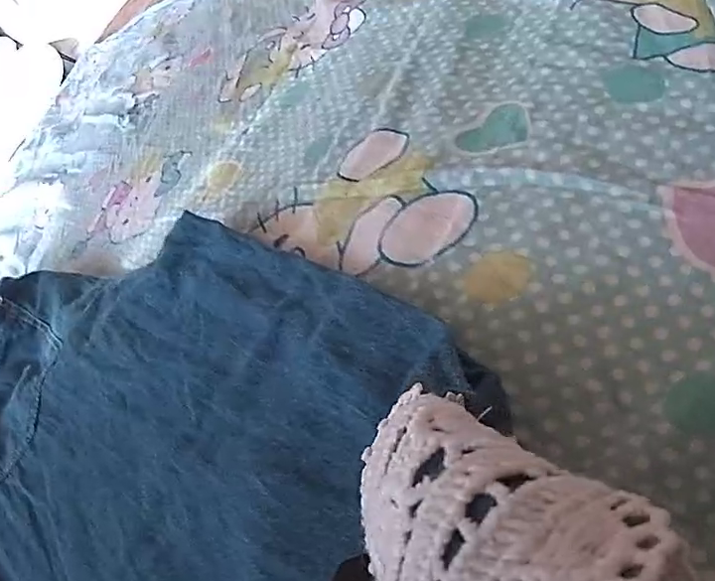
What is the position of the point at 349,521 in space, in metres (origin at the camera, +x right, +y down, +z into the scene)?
(-0.004, 0.060, 0.151)

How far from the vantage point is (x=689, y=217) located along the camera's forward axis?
0.479 ft

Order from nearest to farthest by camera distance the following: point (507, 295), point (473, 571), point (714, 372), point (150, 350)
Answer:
point (473, 571), point (714, 372), point (507, 295), point (150, 350)

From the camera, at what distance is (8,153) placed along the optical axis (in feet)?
4.791

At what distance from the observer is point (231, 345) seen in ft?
0.720

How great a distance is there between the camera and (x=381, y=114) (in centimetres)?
25.4

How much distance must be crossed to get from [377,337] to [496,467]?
0.343 ft

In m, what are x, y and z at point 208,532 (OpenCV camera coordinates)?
(-0.052, 0.076, 0.184)

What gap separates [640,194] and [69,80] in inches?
38.18

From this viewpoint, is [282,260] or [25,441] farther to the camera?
[25,441]

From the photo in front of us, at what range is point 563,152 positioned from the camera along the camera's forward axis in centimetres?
18.3

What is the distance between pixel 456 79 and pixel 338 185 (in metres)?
0.064

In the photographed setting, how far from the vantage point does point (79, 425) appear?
0.922ft

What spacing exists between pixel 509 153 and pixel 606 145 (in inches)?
1.31

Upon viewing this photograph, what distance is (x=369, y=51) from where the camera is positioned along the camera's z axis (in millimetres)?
302

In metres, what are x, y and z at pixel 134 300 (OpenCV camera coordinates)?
(-0.112, 0.003, 0.289)

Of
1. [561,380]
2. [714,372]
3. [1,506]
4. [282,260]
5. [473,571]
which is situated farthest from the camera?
[1,506]

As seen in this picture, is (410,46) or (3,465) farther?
(3,465)

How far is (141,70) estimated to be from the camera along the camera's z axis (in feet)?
1.911

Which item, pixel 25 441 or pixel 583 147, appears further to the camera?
pixel 25 441

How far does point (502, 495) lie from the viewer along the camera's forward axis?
0.219 ft

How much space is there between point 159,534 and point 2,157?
1.624 m
